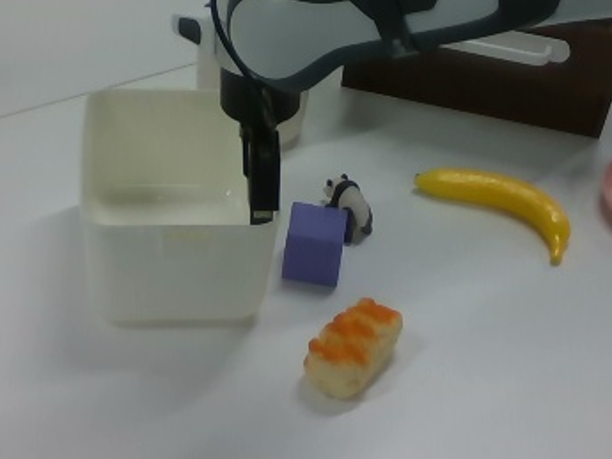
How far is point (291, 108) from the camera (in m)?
0.973
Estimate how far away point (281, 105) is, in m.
0.962
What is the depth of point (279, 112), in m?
0.966
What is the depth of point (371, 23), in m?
0.737
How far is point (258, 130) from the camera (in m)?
0.972
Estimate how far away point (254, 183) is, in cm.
96.4
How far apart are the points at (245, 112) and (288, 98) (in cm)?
4.0
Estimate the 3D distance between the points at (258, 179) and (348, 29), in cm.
25.1
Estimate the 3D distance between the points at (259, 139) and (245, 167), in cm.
3.5
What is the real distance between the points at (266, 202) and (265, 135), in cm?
6.1
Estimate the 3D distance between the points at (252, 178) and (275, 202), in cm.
3.4
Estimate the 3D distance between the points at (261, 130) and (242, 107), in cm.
2.8
